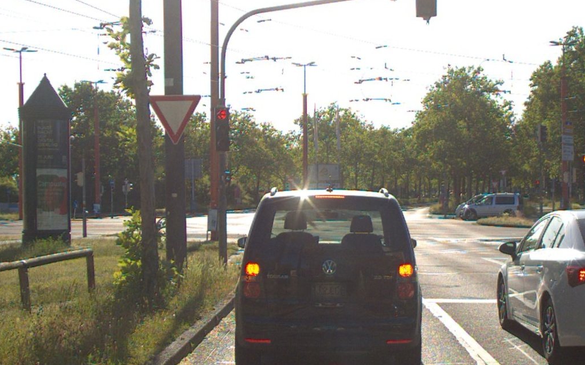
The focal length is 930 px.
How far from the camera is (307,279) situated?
7.63m

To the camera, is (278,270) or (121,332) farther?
(121,332)

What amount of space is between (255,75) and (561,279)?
107 feet

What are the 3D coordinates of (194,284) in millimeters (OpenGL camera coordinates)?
(-1451, -1434, -13718)

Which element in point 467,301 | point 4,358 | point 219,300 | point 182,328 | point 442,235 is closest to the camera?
point 4,358

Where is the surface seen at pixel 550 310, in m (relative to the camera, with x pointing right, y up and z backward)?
(2.60, -1.24, -9.23)

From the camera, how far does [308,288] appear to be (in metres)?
8.03

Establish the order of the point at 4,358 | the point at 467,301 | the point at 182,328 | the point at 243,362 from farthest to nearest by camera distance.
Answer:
the point at 467,301, the point at 182,328, the point at 243,362, the point at 4,358

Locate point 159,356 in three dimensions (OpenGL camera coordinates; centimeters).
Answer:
(-119, -148, -834)

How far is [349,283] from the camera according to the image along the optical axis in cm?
800

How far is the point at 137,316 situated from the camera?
9.67 meters

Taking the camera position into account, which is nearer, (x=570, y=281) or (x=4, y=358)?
(x=4, y=358)

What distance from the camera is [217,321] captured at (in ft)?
37.3

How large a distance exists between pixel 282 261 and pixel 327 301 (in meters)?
0.51

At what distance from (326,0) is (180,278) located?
681 centimetres

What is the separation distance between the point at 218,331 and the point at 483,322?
3464 mm

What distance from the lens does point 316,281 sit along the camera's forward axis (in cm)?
804

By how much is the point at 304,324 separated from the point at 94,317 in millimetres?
3057

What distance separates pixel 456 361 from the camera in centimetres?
899

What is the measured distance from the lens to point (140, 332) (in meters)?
9.17

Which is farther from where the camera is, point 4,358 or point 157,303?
point 157,303

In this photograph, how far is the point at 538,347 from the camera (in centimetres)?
989

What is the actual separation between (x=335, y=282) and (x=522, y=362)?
7.26 ft
